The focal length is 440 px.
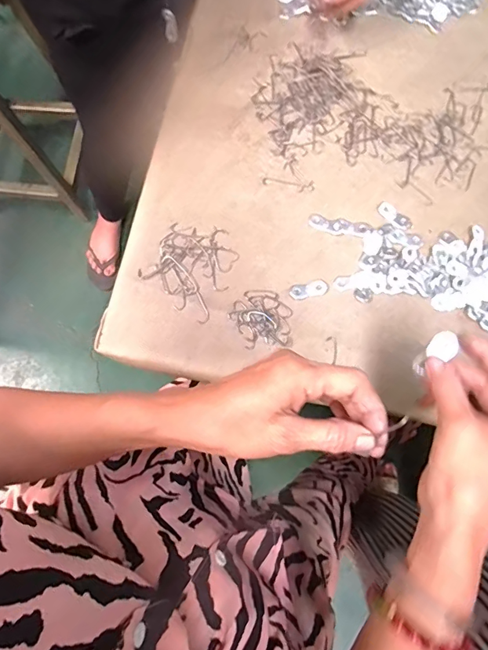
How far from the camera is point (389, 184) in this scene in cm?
48.1

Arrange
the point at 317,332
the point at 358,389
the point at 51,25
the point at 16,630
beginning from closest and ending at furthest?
the point at 16,630 → the point at 358,389 → the point at 317,332 → the point at 51,25

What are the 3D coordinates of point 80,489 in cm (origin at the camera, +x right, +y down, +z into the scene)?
(-14.1, 14.3, 37.7)

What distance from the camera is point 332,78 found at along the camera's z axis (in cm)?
51.1

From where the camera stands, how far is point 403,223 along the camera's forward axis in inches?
18.43

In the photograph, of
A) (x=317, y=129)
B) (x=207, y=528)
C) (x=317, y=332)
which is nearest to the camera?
(x=207, y=528)

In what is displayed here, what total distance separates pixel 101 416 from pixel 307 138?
1.261ft

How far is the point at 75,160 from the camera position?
1.23 metres

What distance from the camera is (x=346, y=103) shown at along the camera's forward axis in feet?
1.66

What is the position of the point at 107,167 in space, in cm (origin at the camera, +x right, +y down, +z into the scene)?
(-39.8, -46.1, 127.0)

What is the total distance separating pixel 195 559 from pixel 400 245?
360 mm

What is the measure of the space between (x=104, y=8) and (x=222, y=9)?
0.466 ft

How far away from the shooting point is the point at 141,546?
34.9cm

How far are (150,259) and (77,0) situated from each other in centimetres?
32.7

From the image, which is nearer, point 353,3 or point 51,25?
point 353,3

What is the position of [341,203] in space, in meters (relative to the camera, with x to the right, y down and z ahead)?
(0.107, -0.133, 0.476)

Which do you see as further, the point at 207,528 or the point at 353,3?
the point at 353,3

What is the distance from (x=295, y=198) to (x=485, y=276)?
0.700ft

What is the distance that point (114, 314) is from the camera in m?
0.45

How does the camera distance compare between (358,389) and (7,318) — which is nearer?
(358,389)

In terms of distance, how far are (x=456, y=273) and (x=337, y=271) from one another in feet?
0.40

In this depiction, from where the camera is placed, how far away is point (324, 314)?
0.45m

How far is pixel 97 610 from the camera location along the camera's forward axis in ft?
0.83
